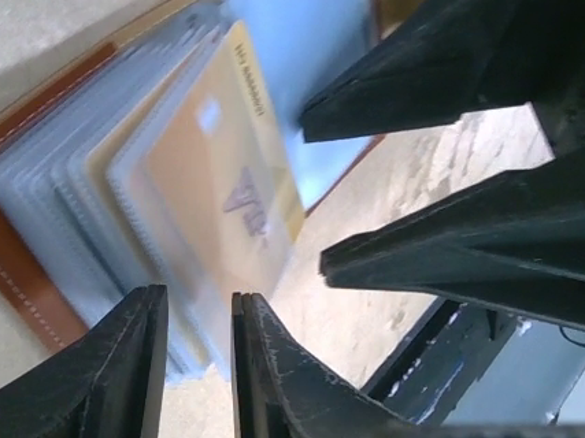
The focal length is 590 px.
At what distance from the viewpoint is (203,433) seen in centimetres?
24.3

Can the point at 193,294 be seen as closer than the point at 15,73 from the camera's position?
No

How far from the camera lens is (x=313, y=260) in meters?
0.26

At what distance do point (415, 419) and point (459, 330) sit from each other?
2.79 inches

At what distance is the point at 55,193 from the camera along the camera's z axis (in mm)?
123

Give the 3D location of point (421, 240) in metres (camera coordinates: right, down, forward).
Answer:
(0.032, 0.005, 0.155)

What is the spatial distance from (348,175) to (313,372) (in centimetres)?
16.7

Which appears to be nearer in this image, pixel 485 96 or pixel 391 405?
pixel 485 96

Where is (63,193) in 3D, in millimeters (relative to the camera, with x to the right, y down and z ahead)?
(-50, -5, 122)

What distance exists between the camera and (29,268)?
0.14 metres

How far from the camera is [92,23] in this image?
0.14 metres

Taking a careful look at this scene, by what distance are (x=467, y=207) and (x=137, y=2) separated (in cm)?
9.6

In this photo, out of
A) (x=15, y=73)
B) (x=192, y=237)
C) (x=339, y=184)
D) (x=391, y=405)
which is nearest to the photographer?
(x=15, y=73)

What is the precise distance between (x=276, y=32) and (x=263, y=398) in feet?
0.40

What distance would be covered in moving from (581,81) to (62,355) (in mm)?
162

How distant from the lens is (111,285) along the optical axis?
0.470ft

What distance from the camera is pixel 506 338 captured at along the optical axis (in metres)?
0.53

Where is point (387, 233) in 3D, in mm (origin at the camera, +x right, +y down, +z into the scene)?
(25, 4, 160)

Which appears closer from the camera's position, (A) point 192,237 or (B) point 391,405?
(A) point 192,237

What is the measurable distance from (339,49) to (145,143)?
0.10 metres

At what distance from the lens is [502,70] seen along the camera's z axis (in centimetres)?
18.7

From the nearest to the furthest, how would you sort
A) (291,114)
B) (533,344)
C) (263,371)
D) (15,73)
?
(263,371), (15,73), (291,114), (533,344)

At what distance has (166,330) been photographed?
0.14m
